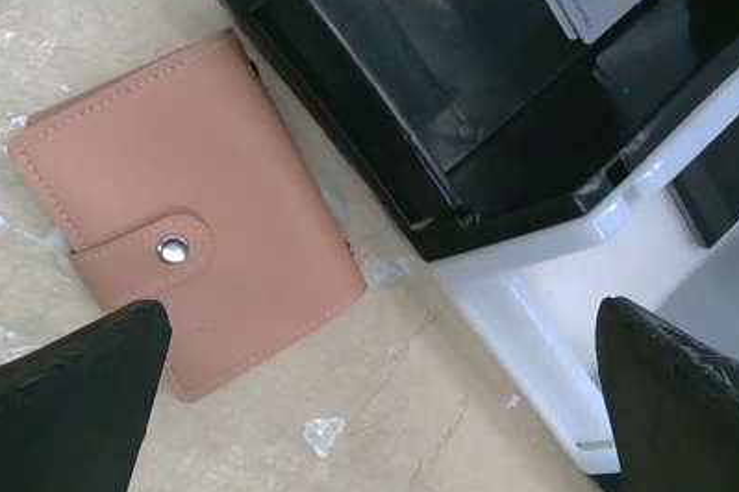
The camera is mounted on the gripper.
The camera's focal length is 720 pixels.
Q: If the image gets a direction arrow showing which way the gripper must move to reach the dark card at (725, 178), does it point left or right?
A: right
Q: To tap the dark card at (725, 178) on the edge nearest to the gripper, which edge should the gripper aim for, left or right as seen by the camera?
A: left
Q: Someone sharing the camera's viewpoint is told to glance toward the card holder at (189, 215). With 12 o'clock straight ahead, should they glance nearer 3 o'clock or 9 o'clock?
A: 9 o'clock
